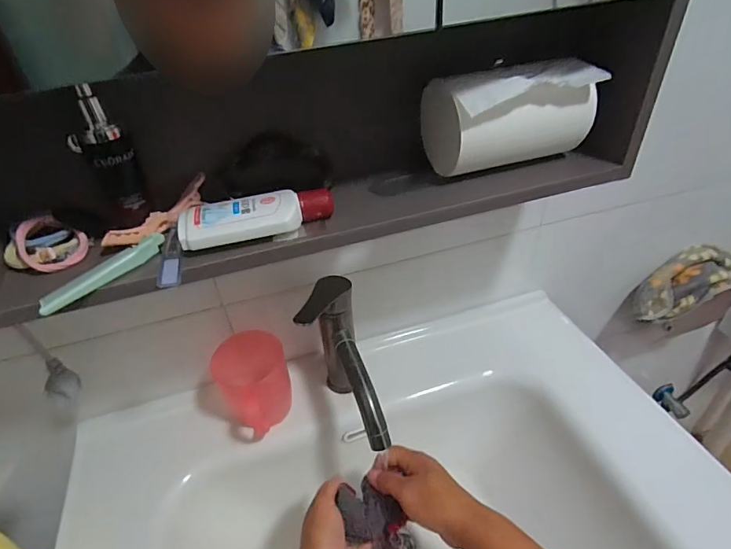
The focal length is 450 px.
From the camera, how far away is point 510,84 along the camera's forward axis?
400 mm

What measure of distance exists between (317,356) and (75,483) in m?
0.330

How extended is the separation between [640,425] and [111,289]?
0.619 meters

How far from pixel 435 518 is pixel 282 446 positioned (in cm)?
23.4

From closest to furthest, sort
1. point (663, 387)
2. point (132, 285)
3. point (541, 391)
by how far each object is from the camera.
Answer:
point (132, 285), point (541, 391), point (663, 387)

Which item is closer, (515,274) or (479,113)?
(479,113)

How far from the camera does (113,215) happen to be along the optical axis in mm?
403

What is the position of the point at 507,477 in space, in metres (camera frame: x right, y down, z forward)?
(0.199, 0.287, 0.609)

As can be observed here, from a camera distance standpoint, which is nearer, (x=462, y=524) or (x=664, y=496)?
(x=462, y=524)

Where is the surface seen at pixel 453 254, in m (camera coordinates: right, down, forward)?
(0.130, -0.027, 0.663)

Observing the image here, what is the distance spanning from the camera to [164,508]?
50.7 cm

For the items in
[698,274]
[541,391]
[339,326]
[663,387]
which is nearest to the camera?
[339,326]

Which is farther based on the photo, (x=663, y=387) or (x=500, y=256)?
(x=663, y=387)

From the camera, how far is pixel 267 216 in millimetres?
383

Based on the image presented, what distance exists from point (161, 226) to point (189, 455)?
1.033 feet

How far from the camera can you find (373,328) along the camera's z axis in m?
0.666

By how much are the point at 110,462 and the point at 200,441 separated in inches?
4.36

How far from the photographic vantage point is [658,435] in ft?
1.773

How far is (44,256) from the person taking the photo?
37.7cm

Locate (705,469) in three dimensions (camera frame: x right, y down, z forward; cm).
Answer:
(38.5, 22.3, 49.3)

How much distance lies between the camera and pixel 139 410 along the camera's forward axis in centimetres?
60.2

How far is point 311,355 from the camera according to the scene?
61.1 cm

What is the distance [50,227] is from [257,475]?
1.182 feet
